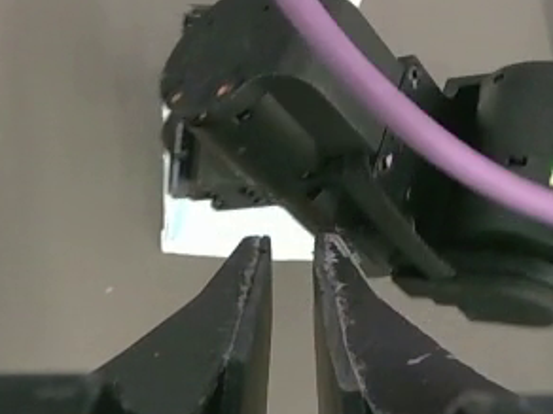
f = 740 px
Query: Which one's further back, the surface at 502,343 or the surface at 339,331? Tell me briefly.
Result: It would be the surface at 502,343.
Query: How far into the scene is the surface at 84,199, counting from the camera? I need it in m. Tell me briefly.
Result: Close to 0.459 meters.
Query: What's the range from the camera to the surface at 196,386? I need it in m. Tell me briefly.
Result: Close to 0.078 meters.
